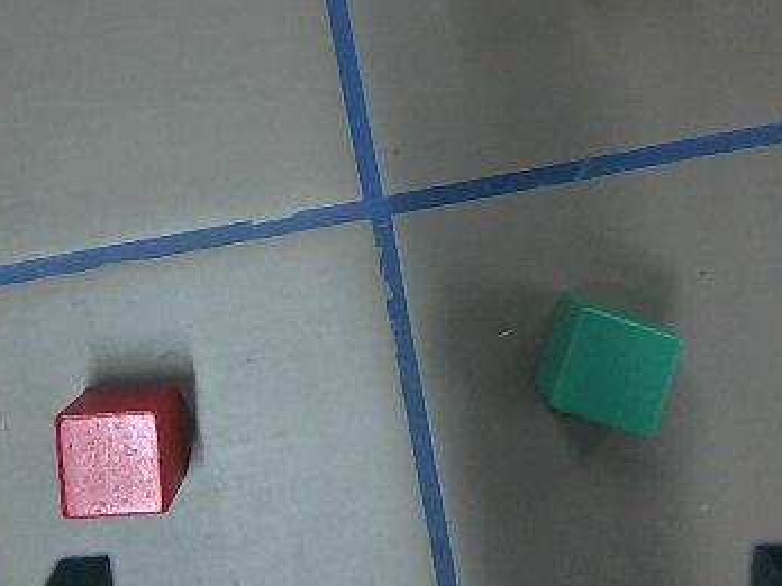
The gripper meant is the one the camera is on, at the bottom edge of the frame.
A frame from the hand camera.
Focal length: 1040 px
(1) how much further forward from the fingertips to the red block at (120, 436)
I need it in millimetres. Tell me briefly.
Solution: Around 312 mm to go.
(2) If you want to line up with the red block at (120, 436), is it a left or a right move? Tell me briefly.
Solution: Left.
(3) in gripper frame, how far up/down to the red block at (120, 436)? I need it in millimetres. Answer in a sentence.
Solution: You'd move 88 mm down.
